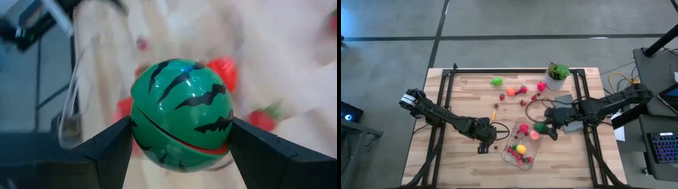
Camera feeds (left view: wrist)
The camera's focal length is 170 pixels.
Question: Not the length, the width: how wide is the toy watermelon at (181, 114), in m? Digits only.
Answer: 0.054

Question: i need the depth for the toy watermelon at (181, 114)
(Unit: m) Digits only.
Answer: 0.079

